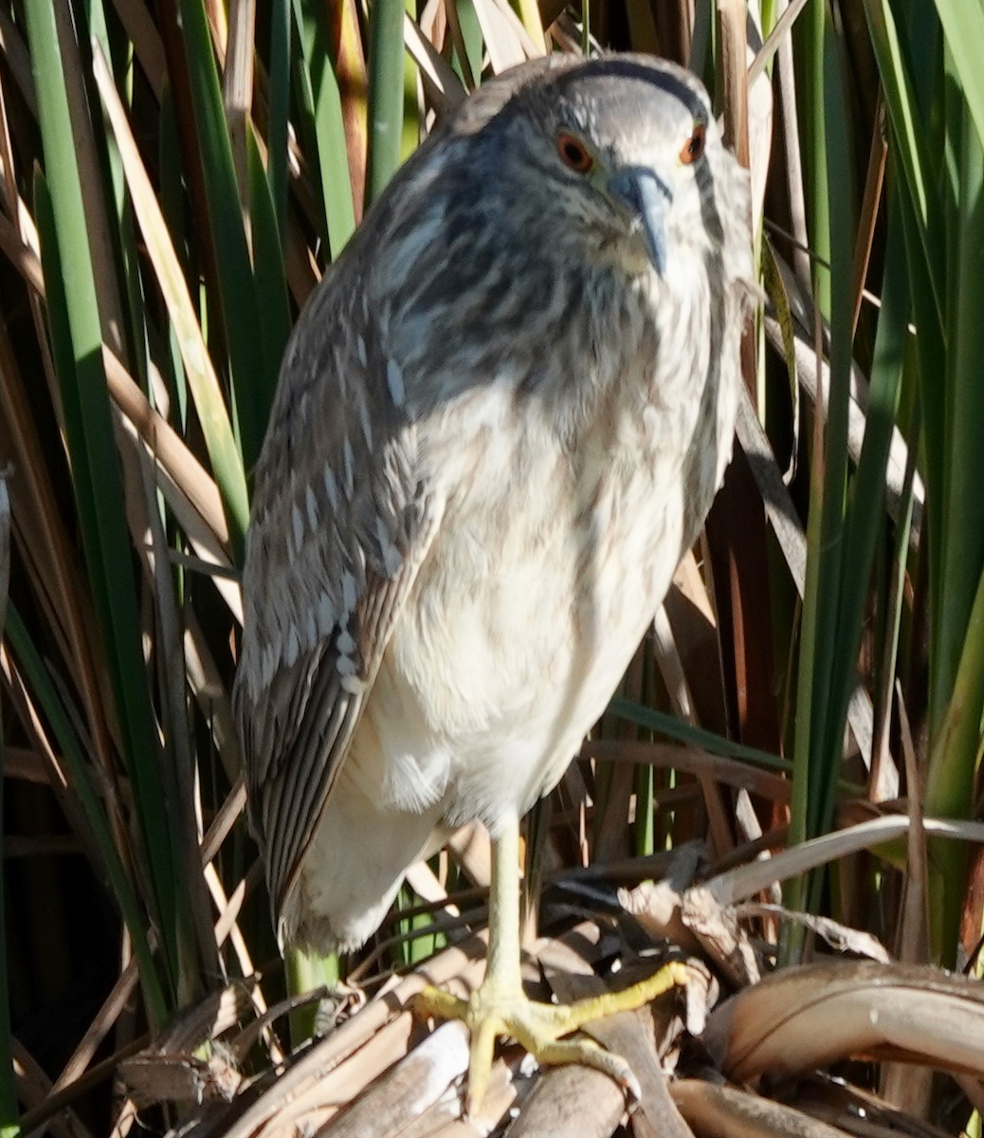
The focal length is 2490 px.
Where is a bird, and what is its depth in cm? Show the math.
Position in the image: (488, 490)
Edge pixels: (353, 945), (608, 61)
Size in pixels = √((608 − 353)² + (945 − 61)²) = 920 px
Physical size ≈ 40.0 cm
Distance = focal length × physical size ÷ size in pixels = 2490 × 40.0 ÷ 920 = 108.3 cm
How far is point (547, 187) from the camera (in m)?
1.04
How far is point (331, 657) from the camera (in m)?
1.12
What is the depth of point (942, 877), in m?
1.03
